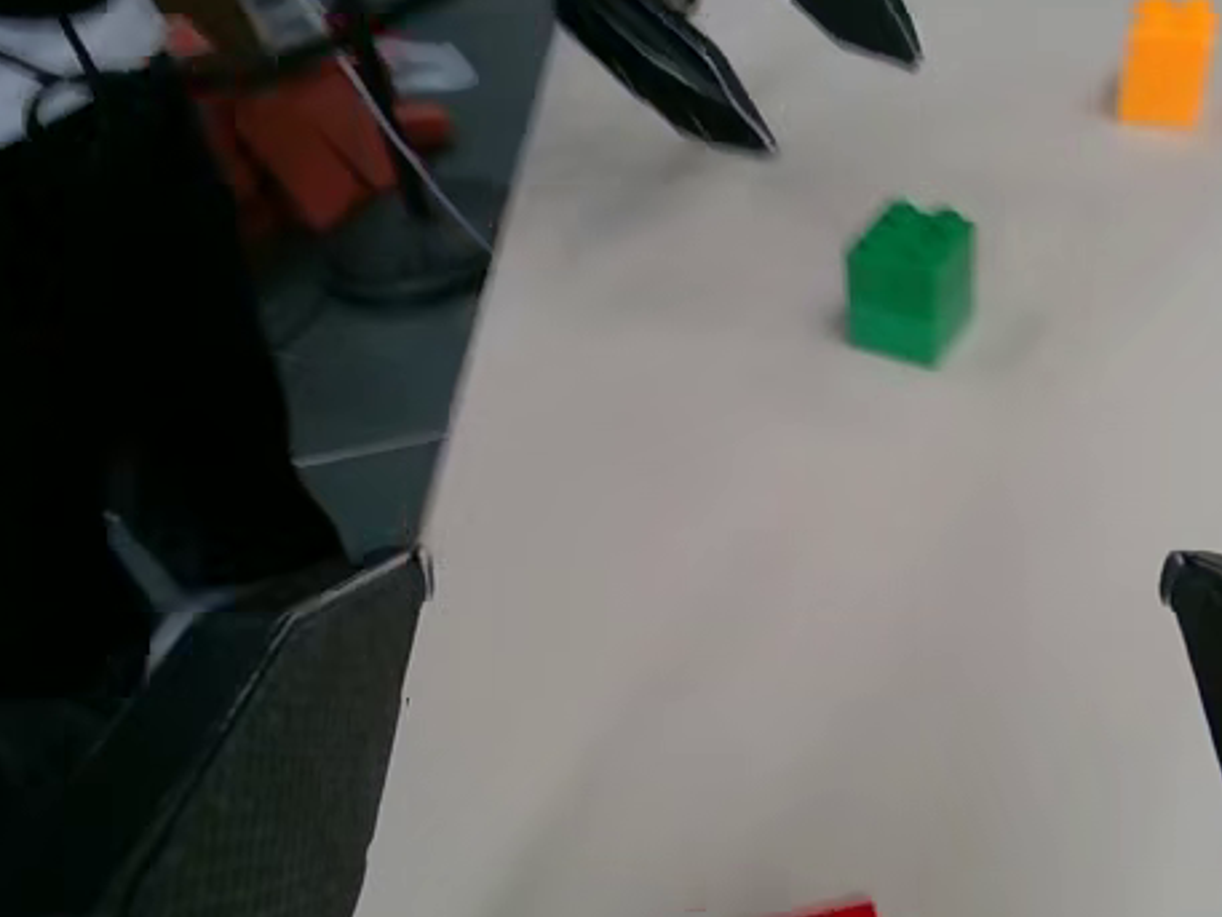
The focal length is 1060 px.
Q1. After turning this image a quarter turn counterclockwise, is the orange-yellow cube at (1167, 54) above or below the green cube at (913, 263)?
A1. above

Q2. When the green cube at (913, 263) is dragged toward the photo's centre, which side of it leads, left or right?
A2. left

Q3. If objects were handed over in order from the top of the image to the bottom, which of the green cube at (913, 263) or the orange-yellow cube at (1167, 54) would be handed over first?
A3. the orange-yellow cube

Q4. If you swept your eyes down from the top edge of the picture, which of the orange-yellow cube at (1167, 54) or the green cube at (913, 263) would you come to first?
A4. the orange-yellow cube

